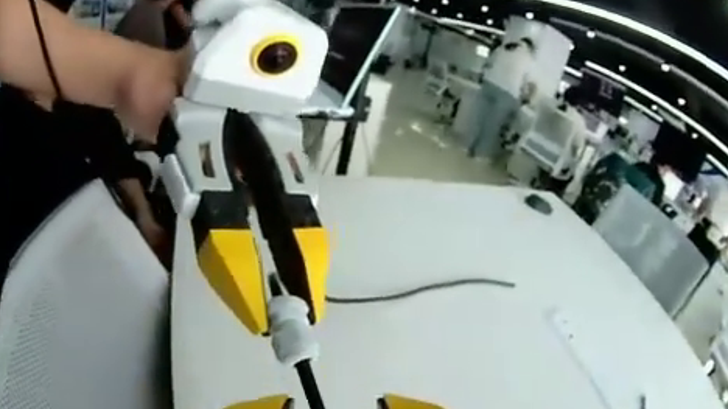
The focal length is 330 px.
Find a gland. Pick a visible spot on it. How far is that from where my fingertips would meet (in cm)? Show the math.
Where the fingertips would meet: at (332, 389), depth ≈ 12.5 cm
Gland: at (290, 330), depth ≈ 12.2 cm
Ahead = object depth − fingertip depth = 12.2 − 12.5 = -0.3 cm
Right of the fingertips ≈ -1.7 cm
Down from the fingertips ≈ -2.7 cm
Straight-line distance = √(ahead² + right² + down²) = √((-0.3)² + (-1.7)² + (-2.7)²) = 3.2 cm
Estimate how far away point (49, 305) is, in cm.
20.6
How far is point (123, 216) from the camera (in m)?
0.34
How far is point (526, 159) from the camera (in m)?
2.75
